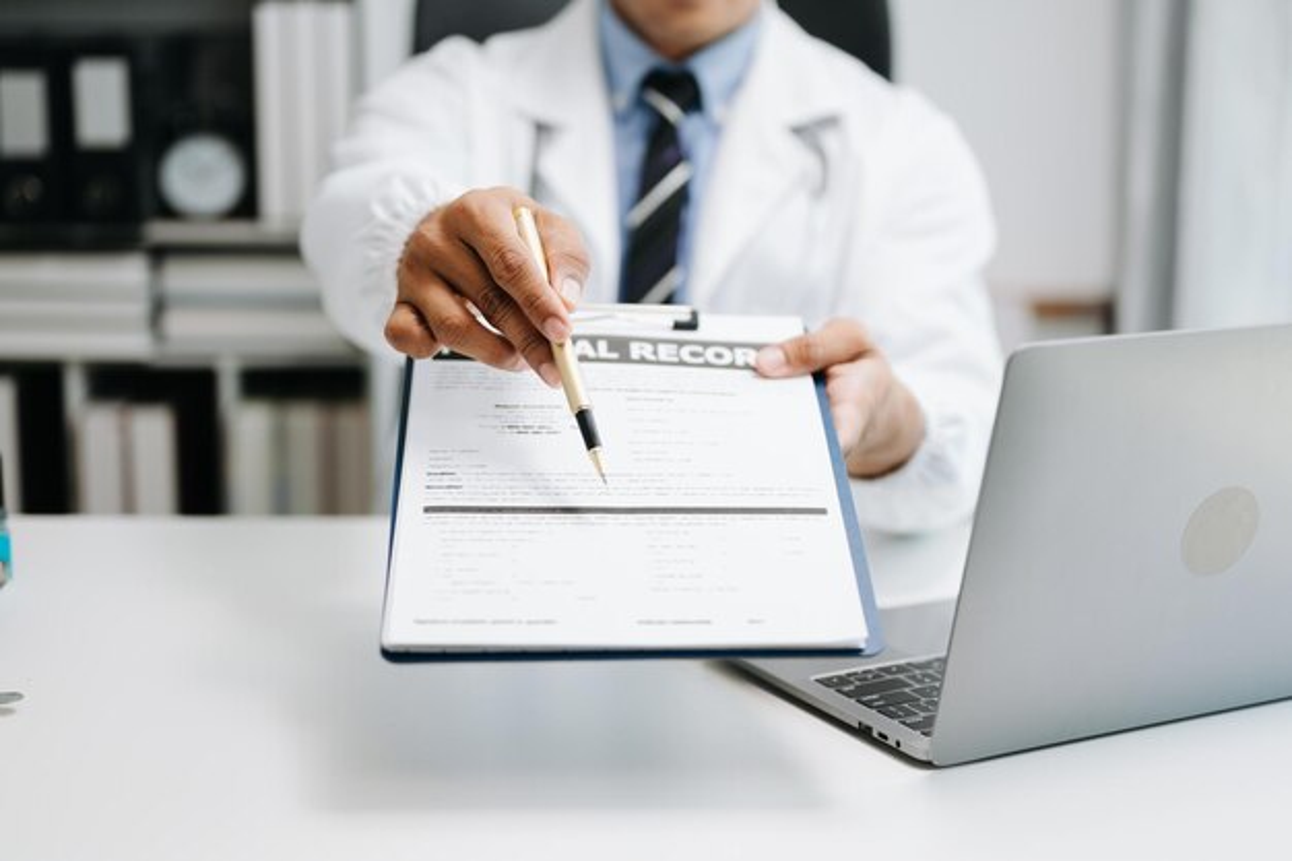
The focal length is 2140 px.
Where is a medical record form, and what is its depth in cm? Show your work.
Position in the image: (638, 535)
Edges: (395, 511), (849, 502)
Span in pixels = sqrt((849 - 395)**2 + (511 - 502)**2) = 454 px
Real span ~ 21.3 cm
Depth = focal length * real span / span in pixels = 2140 * 21.3 / 454 = 100.4 cm
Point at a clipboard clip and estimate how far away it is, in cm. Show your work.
Position in the image: (638, 316)
Edges: (570, 314), (698, 319)
Span in pixels = sqrt((698 - 570)**2 + (319 - 314)**2) = 128 px
Real span ~ 6.7 cm
Depth = focal length * real span / span in pixels = 2140 * 6.7 / 128 = 112.0 cm
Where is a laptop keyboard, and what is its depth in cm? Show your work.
Position in the image: (894, 690)
Edges: (816, 680), (935, 696)
Span in pixels = sqrt((935 - 816)**2 + (696 - 680)**2) = 120 px
Real span ~ 5.9 cm
Depth = focal length * real span / span in pixels = 2140 * 5.9 / 120 = 105.2 cm
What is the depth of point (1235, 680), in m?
1.03
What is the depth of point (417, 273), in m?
1.13
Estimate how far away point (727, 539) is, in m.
0.99
